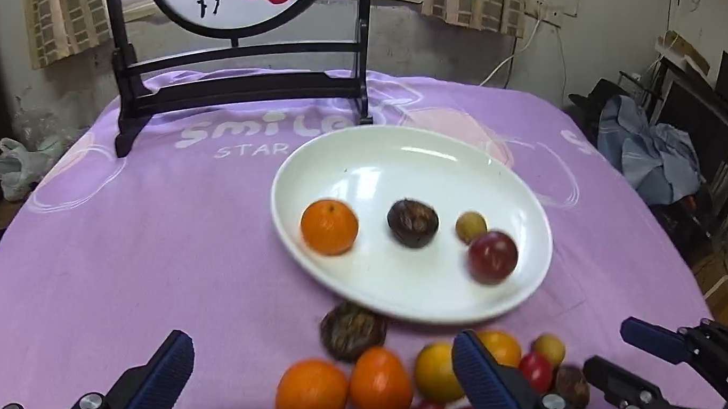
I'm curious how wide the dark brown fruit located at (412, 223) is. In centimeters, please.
Somewhere near 4.2 centimeters.
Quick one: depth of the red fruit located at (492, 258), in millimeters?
The camera is 218 millimeters from the red fruit located at (492, 258).
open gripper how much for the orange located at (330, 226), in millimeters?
Looks like 44 millimeters.
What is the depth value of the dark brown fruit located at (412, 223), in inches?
It's roughly 10.0 inches from the lens.
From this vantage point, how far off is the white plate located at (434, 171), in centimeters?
Looks like 33.9 centimeters.
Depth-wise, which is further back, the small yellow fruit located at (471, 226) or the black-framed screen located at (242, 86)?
Farther: the black-framed screen
